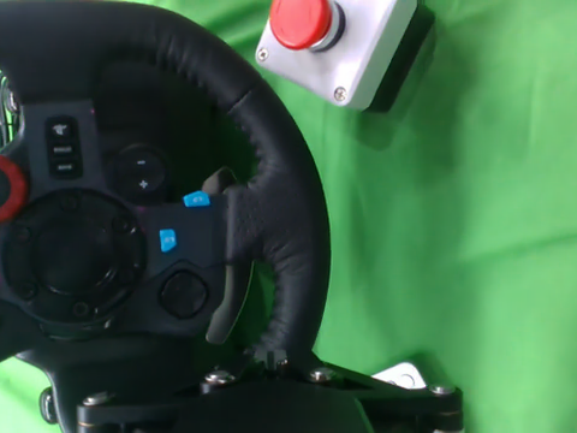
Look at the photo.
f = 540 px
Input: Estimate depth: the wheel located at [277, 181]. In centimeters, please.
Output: Somewhere near 29.4 cm.
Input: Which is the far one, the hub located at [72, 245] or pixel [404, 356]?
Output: My answer is pixel [404, 356].
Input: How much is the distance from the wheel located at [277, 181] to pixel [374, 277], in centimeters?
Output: They're about 11.5 cm apart.
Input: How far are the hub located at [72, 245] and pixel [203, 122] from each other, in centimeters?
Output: Around 14.1 cm.
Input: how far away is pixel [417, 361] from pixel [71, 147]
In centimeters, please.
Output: About 24.8 cm.
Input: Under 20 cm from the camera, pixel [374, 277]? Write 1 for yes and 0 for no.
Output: 0
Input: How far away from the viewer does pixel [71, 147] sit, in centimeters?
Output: Depth: 27.7 cm.
